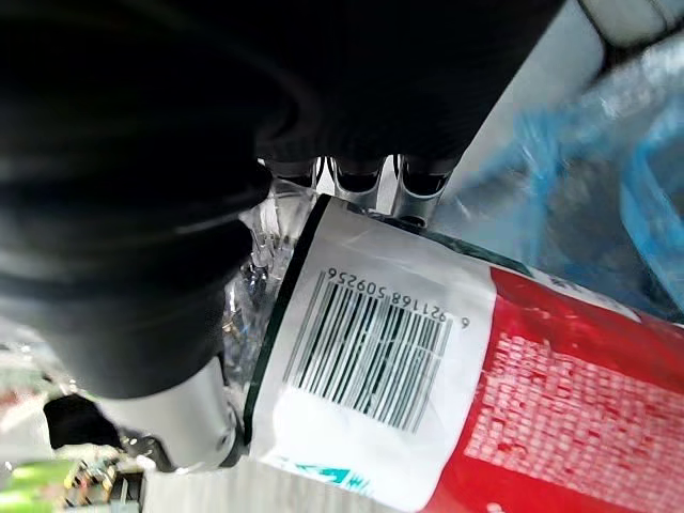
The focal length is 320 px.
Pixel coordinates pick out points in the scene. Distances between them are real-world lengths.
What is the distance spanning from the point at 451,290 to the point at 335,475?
0.06 meters

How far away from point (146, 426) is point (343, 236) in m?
0.06

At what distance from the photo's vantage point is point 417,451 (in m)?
0.08

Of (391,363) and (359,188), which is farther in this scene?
(359,188)

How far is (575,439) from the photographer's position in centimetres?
8.1

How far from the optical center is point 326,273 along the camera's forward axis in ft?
0.28

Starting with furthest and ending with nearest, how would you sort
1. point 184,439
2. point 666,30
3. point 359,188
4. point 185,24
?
1. point 666,30
2. point 359,188
3. point 184,439
4. point 185,24

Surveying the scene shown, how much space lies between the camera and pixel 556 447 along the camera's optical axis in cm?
8.1

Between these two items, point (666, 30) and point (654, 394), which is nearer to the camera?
point (654, 394)

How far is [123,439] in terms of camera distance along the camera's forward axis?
0.225ft

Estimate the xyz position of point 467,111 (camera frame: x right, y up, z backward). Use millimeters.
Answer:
(28, 33, -68)

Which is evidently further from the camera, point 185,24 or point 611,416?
point 611,416

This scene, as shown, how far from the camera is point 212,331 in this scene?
0.06 metres

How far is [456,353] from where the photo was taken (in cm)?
8.2

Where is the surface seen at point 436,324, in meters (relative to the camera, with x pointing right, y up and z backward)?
(0.027, -0.014, -0.083)

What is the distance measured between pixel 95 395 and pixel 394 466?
0.07m

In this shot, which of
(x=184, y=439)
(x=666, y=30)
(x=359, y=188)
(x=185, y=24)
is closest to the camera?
(x=185, y=24)

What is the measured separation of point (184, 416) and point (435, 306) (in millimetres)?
64

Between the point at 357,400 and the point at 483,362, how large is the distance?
0.03m

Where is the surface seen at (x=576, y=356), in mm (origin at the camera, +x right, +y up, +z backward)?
(63, -22, -83)

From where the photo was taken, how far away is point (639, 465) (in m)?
0.08

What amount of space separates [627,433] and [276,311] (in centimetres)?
9.5

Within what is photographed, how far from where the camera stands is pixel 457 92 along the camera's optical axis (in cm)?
6.2
